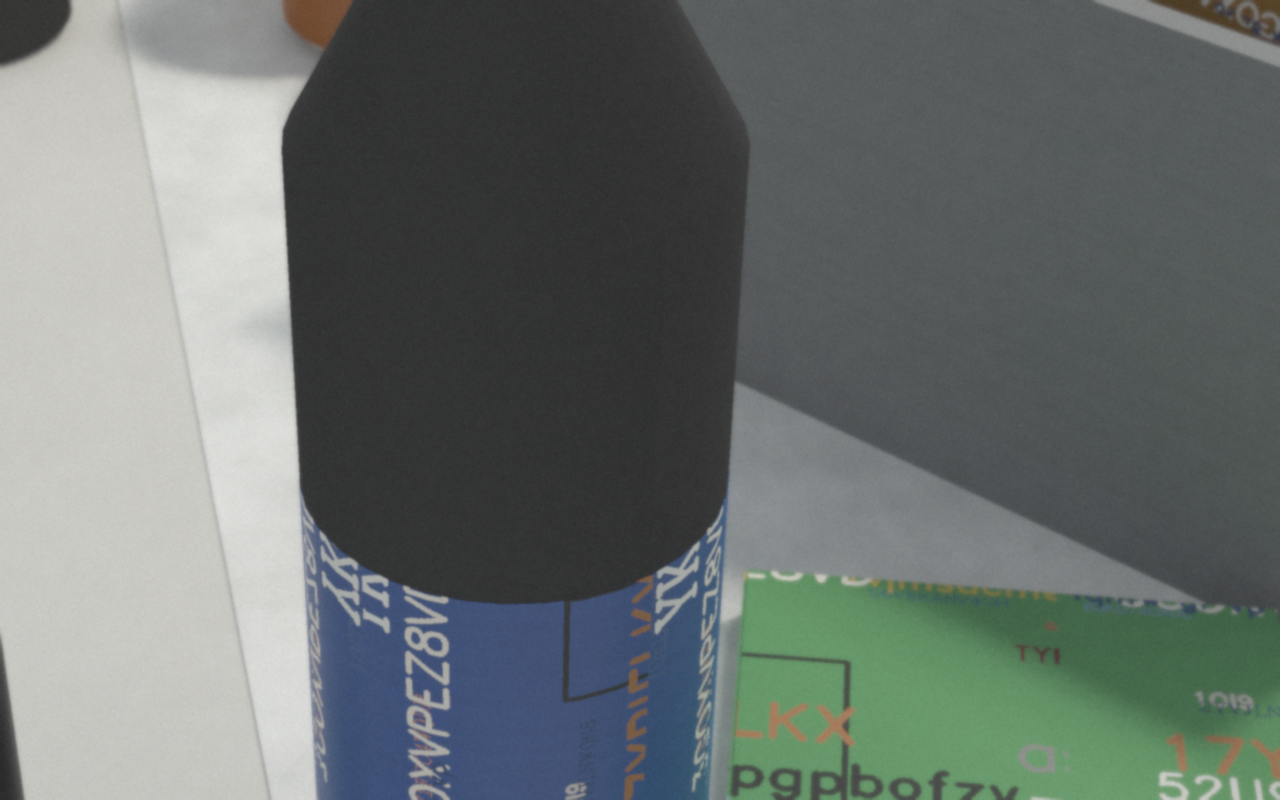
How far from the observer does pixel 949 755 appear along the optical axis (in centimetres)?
67.7

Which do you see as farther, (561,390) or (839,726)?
(839,726)

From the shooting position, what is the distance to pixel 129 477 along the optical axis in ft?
2.589

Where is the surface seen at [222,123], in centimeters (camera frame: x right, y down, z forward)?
(-15.2, -10.1, 96.1)

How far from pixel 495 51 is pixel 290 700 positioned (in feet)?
0.981

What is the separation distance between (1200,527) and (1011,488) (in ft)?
0.205

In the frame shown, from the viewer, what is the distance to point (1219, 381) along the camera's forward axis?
0.717 metres

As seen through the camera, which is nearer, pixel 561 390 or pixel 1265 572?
pixel 561 390

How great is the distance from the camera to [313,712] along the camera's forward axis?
0.566 meters

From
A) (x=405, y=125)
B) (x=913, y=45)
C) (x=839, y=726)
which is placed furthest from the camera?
(x=913, y=45)

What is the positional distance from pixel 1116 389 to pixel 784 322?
0.381ft

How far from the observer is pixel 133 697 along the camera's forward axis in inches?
27.98

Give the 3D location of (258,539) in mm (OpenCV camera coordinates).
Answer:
(-111, 40, 766)

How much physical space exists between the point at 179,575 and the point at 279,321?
0.426 feet

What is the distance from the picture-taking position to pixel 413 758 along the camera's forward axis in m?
0.535

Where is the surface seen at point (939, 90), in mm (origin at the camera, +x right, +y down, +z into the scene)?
(83, -86, 733)

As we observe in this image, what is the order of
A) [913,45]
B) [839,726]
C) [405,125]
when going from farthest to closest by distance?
[913,45] > [839,726] > [405,125]

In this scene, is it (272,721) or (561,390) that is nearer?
(561,390)

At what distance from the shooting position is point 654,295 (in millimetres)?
475

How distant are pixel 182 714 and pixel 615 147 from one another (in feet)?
0.982

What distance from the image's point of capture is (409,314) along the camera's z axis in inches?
18.55

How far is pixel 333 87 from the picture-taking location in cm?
47.5

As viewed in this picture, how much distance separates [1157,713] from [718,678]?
11.8 centimetres
